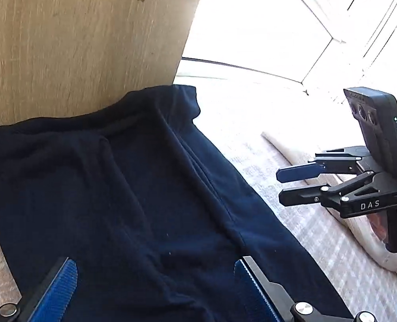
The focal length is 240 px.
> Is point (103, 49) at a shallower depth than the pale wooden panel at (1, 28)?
no
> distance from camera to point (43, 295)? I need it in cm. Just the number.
6
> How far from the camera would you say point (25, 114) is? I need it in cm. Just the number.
20
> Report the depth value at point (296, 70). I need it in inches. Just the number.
34
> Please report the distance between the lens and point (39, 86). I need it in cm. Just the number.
19
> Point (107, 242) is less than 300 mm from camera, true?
yes
